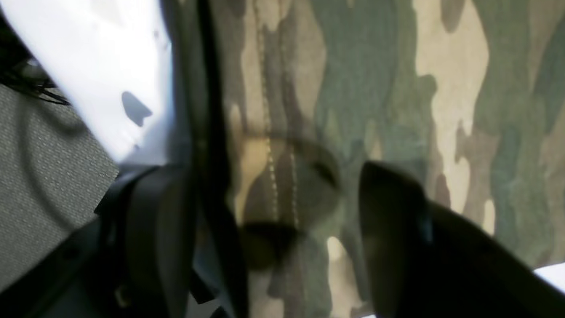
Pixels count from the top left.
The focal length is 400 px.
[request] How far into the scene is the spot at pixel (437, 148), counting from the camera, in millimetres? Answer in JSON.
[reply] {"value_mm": 130}
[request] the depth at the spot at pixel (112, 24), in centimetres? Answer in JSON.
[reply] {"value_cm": 9.7}
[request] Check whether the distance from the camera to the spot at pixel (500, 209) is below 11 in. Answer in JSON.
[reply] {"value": true}
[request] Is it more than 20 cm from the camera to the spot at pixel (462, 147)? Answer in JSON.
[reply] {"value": false}
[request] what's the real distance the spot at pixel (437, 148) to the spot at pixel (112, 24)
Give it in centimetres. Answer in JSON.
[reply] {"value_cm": 10.0}
